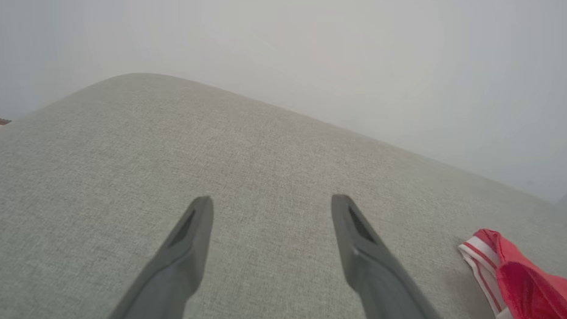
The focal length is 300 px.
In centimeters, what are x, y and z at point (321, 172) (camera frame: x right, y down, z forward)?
(4.3, 1.4, 33.3)

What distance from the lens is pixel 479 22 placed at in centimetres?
56.5

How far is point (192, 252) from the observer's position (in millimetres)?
80

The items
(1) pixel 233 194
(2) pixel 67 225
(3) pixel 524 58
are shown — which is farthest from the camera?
(3) pixel 524 58

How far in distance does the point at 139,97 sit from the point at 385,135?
52.6cm

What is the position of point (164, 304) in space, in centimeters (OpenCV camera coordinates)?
(-2.7, 3.3, 6.6)

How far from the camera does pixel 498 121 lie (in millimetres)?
645

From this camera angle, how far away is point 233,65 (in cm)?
66.9

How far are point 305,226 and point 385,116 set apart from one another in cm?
49.5

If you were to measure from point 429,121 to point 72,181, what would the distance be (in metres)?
0.67

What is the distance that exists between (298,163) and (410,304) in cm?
27.5

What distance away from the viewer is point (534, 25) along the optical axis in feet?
1.81

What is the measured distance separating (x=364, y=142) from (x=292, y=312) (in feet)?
1.03

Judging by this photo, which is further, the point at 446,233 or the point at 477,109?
the point at 477,109

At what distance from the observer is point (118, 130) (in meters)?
0.32

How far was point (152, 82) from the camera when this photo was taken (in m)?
0.46

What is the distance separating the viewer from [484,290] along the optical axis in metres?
0.25

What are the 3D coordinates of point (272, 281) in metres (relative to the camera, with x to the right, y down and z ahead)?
(-0.007, 0.088, 0.208)

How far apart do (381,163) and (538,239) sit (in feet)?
0.66

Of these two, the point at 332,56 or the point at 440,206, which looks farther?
the point at 332,56

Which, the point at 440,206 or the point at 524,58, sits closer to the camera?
the point at 440,206

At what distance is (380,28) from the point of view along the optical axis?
595 mm

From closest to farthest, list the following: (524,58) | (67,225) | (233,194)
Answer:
(67,225), (233,194), (524,58)
